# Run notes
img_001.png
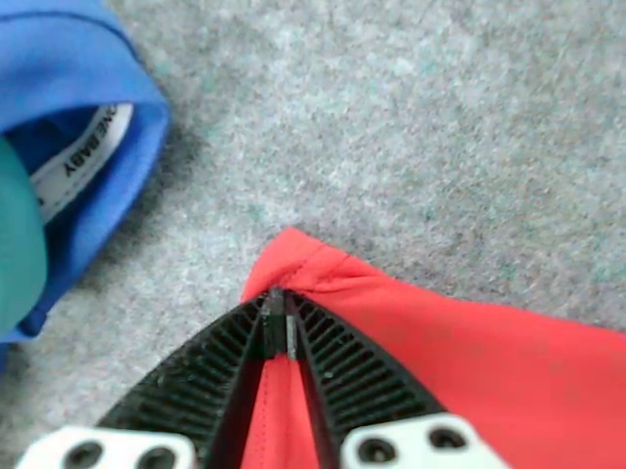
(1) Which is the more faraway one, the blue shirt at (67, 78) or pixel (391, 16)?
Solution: pixel (391, 16)
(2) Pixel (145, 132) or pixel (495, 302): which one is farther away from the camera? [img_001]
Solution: pixel (495, 302)
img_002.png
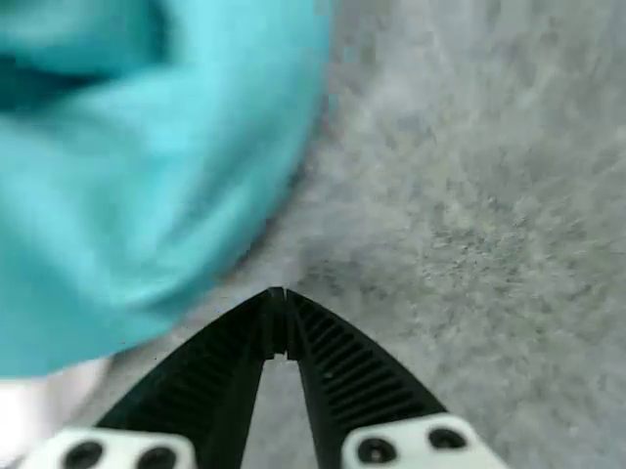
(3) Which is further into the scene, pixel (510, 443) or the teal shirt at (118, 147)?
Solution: pixel (510, 443)
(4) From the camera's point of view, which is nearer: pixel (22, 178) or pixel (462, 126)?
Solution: pixel (22, 178)
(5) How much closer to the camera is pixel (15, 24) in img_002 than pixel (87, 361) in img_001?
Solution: 5.3cm
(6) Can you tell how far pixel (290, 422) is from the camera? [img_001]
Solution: about 13.3cm
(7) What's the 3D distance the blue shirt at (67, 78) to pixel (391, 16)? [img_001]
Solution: about 8.0cm
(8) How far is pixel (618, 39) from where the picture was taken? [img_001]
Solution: about 12.0cm
